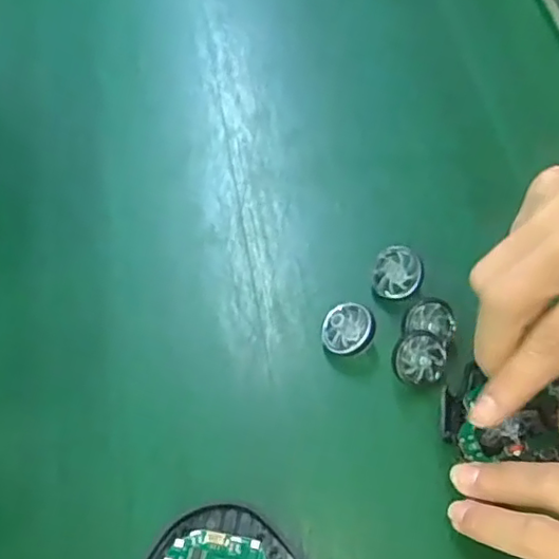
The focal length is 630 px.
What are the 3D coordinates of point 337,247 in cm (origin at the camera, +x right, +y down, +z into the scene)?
(3.1, -1.5, 34.0)

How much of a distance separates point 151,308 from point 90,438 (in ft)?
0.233

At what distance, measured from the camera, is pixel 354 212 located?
1.163 ft

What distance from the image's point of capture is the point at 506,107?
395 millimetres

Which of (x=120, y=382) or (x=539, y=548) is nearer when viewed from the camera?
(x=539, y=548)

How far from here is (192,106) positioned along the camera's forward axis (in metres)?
0.402

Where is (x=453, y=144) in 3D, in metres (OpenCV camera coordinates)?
(0.103, -0.077, 0.382)

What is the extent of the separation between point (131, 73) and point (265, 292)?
0.595ft

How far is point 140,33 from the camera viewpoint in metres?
0.446

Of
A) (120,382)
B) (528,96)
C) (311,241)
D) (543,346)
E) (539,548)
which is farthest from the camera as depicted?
(528,96)

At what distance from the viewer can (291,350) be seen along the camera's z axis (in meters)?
0.313

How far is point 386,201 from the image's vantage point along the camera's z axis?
1.181 ft

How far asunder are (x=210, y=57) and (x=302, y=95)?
0.221ft

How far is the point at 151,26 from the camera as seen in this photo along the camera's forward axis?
1.468 ft

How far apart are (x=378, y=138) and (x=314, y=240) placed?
0.282 ft

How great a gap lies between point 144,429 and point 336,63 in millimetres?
260

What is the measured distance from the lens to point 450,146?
1.254ft

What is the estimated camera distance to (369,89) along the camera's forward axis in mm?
407

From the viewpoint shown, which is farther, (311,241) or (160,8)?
(160,8)

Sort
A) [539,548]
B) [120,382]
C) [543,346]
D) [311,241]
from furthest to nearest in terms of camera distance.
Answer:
[311,241], [120,382], [543,346], [539,548]

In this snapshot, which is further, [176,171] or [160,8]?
[160,8]

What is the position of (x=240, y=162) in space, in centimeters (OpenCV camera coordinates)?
(-2.1, -6.3, 37.3)

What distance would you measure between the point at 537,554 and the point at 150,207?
26.2 centimetres
